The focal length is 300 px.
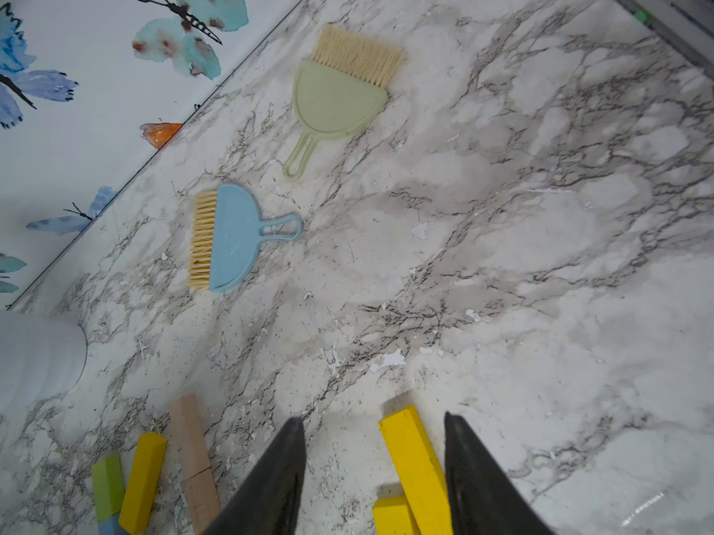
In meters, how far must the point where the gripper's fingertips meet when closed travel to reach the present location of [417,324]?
0.17

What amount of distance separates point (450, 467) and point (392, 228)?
0.21m

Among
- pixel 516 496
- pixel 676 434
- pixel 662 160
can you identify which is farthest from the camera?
pixel 662 160

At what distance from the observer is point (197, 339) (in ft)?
1.17

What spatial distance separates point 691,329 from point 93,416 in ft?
2.05

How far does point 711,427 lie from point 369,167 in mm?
297

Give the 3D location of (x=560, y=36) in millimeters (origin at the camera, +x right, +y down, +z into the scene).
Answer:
(168, -178, 240)

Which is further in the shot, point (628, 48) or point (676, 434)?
point (628, 48)

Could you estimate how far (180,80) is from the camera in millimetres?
412

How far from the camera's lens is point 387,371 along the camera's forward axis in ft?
0.85

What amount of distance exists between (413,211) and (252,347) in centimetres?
21.1

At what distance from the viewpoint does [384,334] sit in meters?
0.27

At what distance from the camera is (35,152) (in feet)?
1.35

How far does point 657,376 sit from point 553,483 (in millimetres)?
94

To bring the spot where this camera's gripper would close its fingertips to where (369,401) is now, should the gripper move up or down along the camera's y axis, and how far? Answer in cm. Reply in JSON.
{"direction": "down", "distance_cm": 5.9}

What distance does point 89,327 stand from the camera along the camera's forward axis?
1.471 ft

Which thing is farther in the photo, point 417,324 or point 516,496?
point 417,324

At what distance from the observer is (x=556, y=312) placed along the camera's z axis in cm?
21.5

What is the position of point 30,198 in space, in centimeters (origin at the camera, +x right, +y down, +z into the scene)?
(-48.0, -9.5, 45.6)

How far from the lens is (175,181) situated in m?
0.42

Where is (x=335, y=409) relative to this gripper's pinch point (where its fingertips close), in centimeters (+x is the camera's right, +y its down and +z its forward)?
(-2.3, 7.1, 17.9)

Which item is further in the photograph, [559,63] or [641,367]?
[559,63]

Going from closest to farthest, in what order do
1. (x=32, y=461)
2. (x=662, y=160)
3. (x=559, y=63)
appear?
(x=662, y=160), (x=559, y=63), (x=32, y=461)

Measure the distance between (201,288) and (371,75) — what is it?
29.5 centimetres

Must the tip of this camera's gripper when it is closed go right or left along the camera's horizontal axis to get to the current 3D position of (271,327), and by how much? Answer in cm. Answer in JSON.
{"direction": "left", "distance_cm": 9.2}

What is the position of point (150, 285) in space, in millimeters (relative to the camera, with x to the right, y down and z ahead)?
(-274, 22, 407)

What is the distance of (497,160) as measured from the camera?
247 mm
